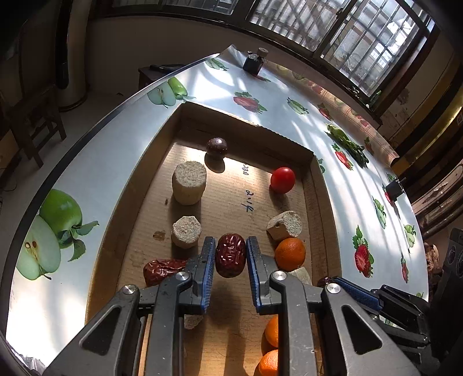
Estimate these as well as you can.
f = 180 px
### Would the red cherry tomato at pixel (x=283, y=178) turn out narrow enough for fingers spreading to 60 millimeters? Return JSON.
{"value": true}

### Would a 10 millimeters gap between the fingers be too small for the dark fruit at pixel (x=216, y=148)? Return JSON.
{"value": true}

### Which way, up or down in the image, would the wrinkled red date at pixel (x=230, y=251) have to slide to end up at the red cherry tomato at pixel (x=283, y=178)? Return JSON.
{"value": "up"}

